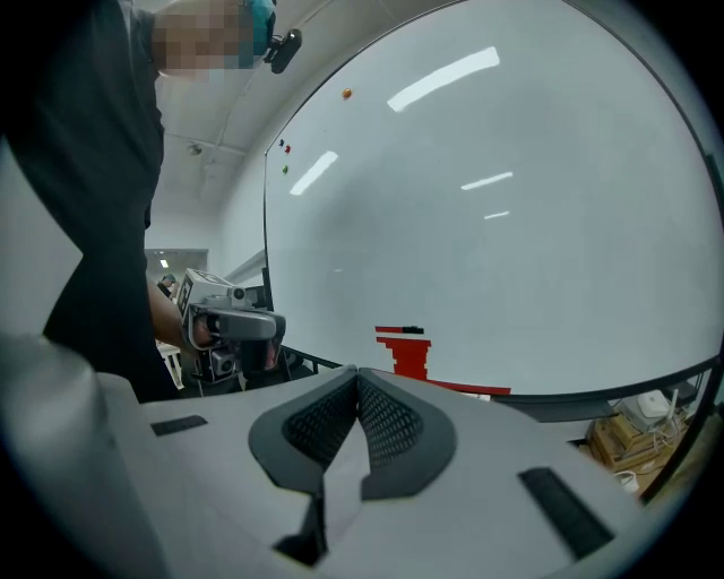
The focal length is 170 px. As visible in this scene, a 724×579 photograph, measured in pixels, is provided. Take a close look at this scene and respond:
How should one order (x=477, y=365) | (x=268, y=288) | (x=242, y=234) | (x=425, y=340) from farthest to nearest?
(x=242, y=234) > (x=268, y=288) > (x=425, y=340) > (x=477, y=365)

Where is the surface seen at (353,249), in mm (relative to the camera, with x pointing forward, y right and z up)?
(358, -20, 84)

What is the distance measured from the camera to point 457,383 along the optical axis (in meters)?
0.247

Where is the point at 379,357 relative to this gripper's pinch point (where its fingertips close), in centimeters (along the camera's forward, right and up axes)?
(24.0, 4.2, -9.4)

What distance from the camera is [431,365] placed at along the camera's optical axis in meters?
0.276

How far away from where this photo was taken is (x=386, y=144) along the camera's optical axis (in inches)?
10.69

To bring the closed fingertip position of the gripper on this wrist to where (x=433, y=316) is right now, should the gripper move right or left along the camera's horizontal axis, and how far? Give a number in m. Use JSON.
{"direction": "right", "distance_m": 0.123}

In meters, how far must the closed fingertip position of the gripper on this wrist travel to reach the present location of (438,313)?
0.202

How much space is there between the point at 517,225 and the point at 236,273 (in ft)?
9.301

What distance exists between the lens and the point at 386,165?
0.281 meters

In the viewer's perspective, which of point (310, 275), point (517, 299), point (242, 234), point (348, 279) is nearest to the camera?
point (517, 299)

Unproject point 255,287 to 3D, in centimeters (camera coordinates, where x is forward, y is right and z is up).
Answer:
(145.1, -101.4, 0.7)

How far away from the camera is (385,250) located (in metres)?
0.311

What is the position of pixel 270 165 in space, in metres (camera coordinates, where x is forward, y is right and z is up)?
(0.583, -0.392, 0.524)

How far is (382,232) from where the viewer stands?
0.308 meters

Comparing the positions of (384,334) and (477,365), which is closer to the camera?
(477,365)

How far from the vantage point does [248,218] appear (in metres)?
1.675

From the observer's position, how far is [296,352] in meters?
0.547

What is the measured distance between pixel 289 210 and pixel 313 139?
0.234 metres

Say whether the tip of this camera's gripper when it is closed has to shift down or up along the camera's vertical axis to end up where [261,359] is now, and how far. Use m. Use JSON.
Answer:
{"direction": "down", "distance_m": 0.036}

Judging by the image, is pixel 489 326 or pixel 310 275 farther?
pixel 310 275

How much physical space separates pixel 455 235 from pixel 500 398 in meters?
0.272

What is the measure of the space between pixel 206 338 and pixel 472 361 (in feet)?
1.241

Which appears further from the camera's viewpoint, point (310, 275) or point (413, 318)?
point (310, 275)

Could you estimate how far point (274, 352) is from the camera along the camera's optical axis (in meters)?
0.194

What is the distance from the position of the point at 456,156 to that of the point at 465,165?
2.2 centimetres

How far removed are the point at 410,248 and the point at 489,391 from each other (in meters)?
0.276
